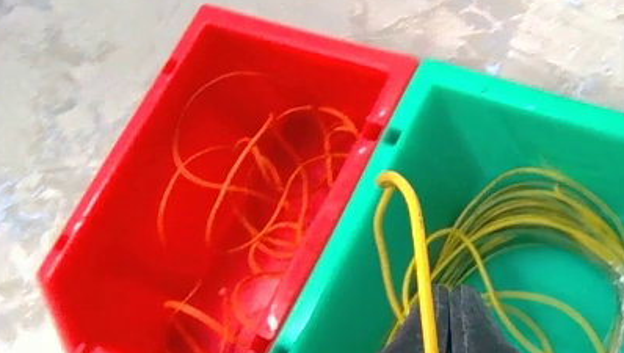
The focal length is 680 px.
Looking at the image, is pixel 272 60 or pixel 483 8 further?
pixel 483 8

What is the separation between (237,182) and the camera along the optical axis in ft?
1.159

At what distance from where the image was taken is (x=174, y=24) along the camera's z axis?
0.466m

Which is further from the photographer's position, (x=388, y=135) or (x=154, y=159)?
(x=154, y=159)

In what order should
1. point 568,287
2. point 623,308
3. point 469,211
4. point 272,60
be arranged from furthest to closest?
1. point 272,60
2. point 469,211
3. point 568,287
4. point 623,308

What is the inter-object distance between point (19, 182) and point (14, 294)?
0.075 m

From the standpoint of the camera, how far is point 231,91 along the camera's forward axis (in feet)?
1.126

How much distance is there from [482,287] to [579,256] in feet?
0.147

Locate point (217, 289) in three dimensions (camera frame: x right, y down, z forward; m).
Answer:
(-0.046, 0.057, 0.358)

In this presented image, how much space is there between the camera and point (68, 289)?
0.314 m

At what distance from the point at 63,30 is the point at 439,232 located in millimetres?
338

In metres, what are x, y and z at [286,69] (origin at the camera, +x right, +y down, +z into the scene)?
(-0.010, -0.048, 0.325)

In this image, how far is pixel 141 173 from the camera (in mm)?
323

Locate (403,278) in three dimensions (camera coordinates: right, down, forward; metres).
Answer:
(0.037, 0.042, 0.276)

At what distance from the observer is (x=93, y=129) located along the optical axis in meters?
0.458

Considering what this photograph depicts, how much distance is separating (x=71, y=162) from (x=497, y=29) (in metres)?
0.270

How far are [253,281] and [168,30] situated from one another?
194mm

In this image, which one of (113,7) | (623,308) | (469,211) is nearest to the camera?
(623,308)

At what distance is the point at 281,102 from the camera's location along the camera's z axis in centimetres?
35.2

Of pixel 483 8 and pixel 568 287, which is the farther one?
pixel 483 8

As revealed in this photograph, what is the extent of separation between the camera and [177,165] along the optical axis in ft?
1.089

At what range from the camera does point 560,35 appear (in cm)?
33.2
